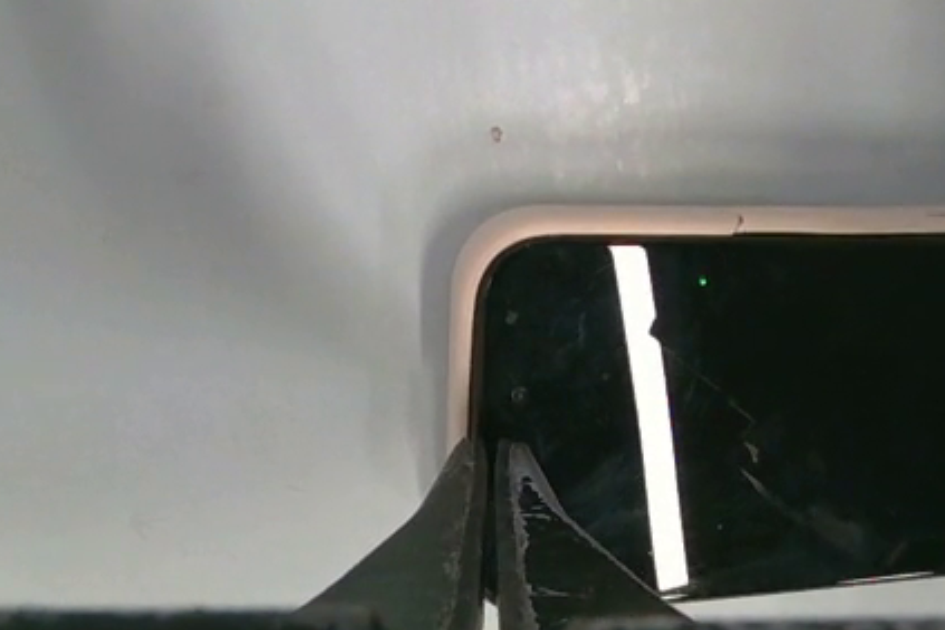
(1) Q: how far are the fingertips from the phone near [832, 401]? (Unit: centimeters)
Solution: 6.7 cm
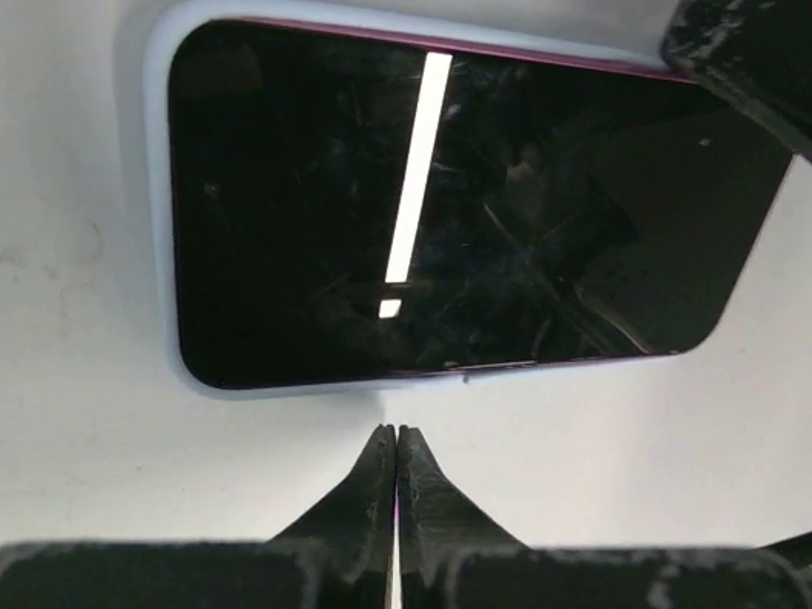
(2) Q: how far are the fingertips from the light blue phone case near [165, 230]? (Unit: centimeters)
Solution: 7.2 cm
